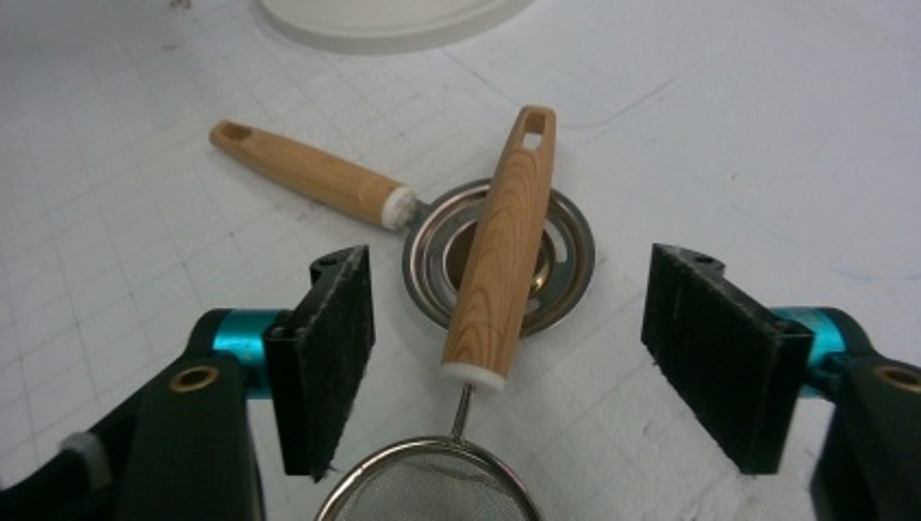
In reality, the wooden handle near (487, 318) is two centimetres wide.
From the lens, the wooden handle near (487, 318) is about fourteen centimetres away.
